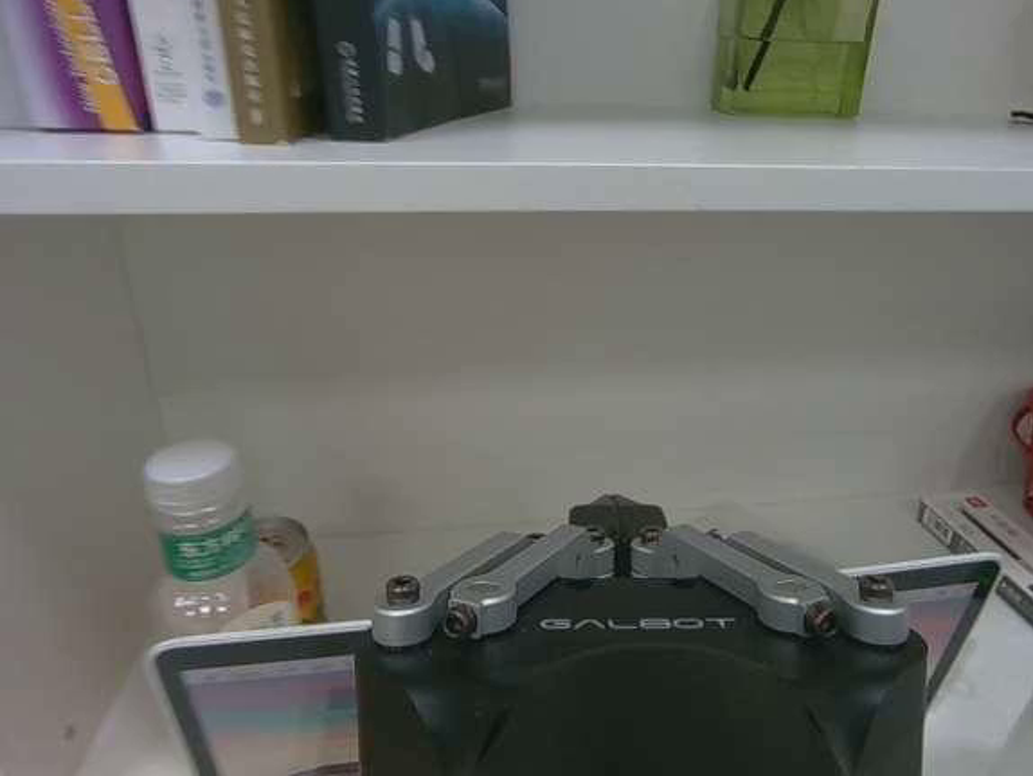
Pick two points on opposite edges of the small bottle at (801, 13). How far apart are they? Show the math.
Real span: about 9.6 cm
Opposite edges: (720, 7), (872, 20)
Apparent span = sqrt((872 - 720)^2 + (20 - 7)^2) = 153 px
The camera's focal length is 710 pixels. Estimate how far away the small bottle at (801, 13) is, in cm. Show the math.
Distance from the camera = focal length * real span / apparent span = 710 * 9.6 / 153 = 44.5 cm
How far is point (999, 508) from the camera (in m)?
0.653
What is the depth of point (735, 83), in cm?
45.3
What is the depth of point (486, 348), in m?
0.539
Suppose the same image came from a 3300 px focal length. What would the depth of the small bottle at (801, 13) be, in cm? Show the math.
Distance from the camera = focal length * real span / apparent span = 3300 * 9.6 / 153 = 207.1 cm
